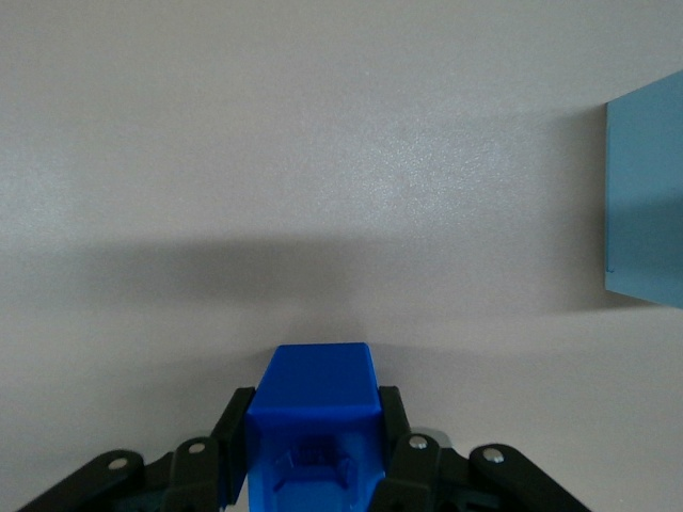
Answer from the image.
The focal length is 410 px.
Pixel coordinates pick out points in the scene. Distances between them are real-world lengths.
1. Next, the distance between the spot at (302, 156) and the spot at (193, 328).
0.095m
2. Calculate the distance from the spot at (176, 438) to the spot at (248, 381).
0.045m
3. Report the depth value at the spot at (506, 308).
0.196m
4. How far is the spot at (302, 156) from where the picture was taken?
0.188m
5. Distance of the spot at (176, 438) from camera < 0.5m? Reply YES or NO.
YES
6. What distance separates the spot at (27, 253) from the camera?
0.188m
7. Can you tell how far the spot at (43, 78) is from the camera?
0.182m
